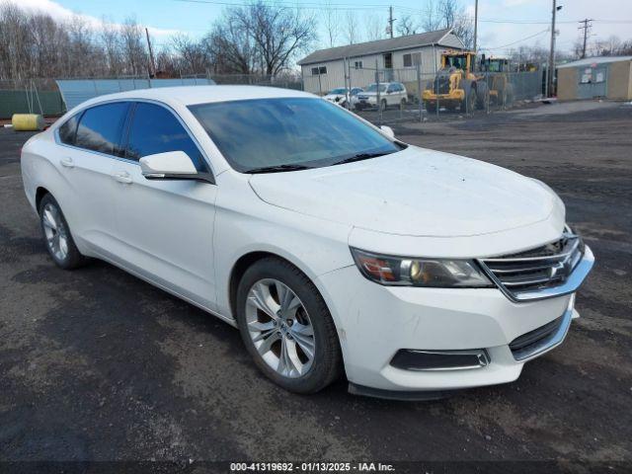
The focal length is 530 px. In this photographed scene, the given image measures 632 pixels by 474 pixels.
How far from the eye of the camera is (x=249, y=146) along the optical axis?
3.35 meters

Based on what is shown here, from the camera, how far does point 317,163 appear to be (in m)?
3.32

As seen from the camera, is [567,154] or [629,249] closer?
[629,249]

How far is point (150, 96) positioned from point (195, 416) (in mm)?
2341

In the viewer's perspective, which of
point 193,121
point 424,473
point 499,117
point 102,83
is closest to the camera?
point 424,473

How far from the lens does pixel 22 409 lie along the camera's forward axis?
2904 millimetres

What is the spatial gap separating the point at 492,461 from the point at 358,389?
672 millimetres

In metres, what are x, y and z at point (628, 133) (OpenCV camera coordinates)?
(8.57, -2.83, 14.50)

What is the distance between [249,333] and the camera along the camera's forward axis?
310 cm

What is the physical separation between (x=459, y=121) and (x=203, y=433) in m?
22.7

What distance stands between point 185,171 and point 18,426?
1628 millimetres

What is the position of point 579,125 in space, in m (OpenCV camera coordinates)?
(8.97, -3.79, 18.02)

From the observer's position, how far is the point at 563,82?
35.6 meters

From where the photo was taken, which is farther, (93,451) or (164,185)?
(164,185)

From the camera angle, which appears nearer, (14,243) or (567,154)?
(14,243)

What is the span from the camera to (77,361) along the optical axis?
3.39m

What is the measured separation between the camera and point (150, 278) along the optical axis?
3.82 metres

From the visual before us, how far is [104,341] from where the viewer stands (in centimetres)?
365

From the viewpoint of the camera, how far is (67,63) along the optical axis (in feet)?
185

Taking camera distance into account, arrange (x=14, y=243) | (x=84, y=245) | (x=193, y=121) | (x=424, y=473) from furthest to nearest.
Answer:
(x=14, y=243) → (x=84, y=245) → (x=193, y=121) → (x=424, y=473)

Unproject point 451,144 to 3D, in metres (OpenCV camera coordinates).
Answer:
(3.63, -2.47, 14.13)

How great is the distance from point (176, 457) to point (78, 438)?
55 centimetres

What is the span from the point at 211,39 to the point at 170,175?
204 ft
